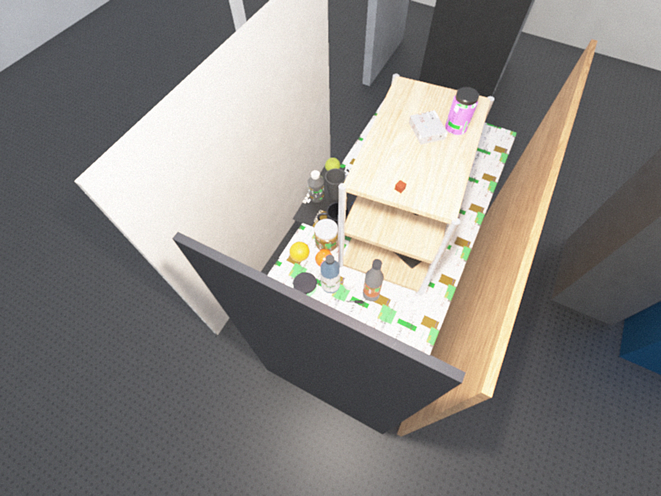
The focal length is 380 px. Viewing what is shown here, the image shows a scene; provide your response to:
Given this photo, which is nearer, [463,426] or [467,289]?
[467,289]

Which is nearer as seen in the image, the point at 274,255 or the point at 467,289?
the point at 467,289

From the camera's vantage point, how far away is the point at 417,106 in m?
1.135

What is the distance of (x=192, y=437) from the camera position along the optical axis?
1774mm

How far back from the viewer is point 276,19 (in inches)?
53.92

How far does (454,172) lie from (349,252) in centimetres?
50.7

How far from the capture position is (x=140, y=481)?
66.55 inches

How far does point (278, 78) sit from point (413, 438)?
1.685 metres

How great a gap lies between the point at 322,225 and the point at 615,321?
1691 mm

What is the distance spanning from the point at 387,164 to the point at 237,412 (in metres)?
1.422

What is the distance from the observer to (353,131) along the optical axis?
273.7 centimetres

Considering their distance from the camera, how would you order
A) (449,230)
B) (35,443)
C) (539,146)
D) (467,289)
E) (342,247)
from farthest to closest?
(35,443) > (467,289) > (539,146) > (342,247) > (449,230)

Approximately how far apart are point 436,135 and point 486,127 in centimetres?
82.2

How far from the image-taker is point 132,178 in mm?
1070

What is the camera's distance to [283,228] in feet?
7.373

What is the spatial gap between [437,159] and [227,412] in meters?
1.515

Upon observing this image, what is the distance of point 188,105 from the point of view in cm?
115.2

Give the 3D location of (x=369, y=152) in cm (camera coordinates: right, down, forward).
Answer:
(10.8, -26.2, 104.6)

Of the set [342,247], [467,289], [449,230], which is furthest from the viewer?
[467,289]

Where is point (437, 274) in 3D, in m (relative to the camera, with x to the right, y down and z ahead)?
(0.381, 0.093, 1.359)

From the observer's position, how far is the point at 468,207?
4.919ft

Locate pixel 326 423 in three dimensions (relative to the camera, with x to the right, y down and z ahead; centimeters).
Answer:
(-1.8, 82.7, 179.7)

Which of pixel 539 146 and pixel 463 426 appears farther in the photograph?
pixel 463 426
